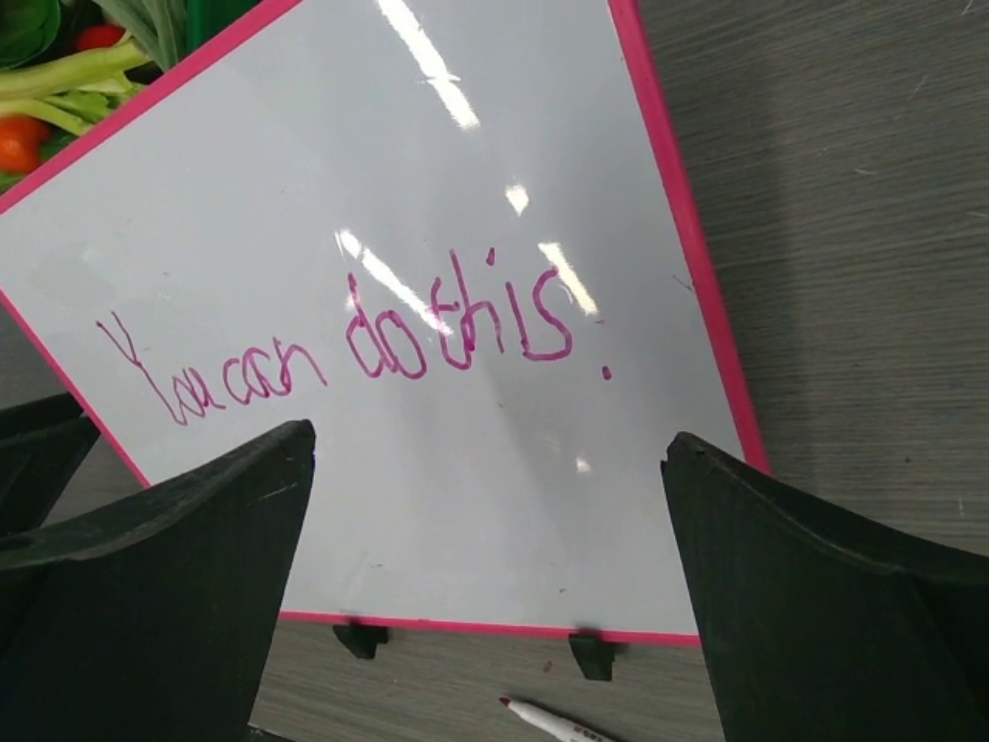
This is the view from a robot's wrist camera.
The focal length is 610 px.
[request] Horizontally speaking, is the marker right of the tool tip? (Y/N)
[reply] Y.
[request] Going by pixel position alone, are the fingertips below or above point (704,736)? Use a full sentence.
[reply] The fingertips appear above point (704,736) in the image.
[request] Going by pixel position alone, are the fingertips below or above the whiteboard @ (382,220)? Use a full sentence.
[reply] In the photo, the fingertips are below the whiteboard @ (382,220).
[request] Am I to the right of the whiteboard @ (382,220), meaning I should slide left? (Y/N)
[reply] Y.
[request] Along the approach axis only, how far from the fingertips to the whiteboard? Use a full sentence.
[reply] In the gripper's forward direction, the gap from the tips to the whiteboard measures 9.2 cm.
